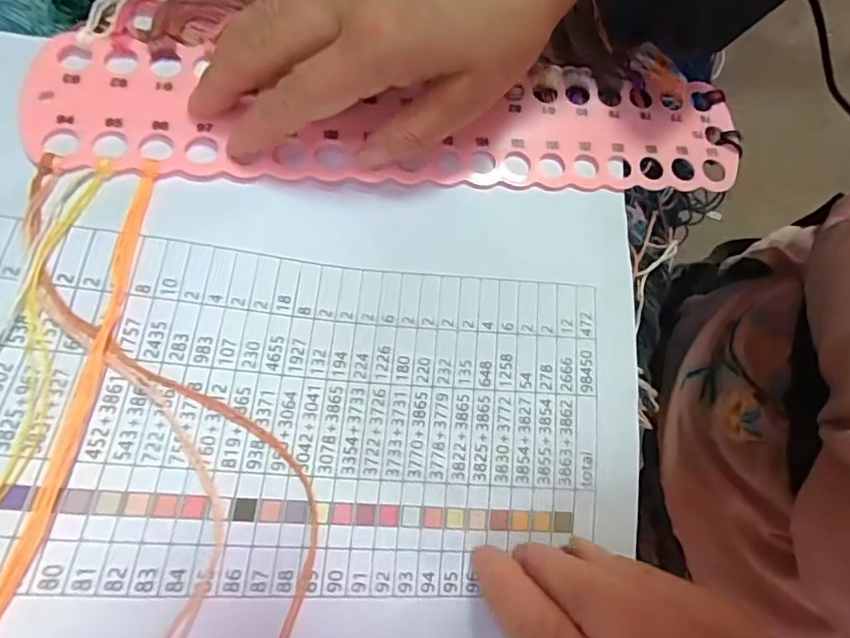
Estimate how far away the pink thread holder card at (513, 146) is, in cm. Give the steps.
Edge pixels: (17, 100), (737, 137)
Physical span ≈ 30.8 cm
Span in pixels = sqrt((737 - 17)^2 + (137 - 100)^2) = 721 px
Focal length ≈ 590 px
Depth = focal length * physical span / span in pixels = 590 * 30.8 / 721 = 25.2 cm
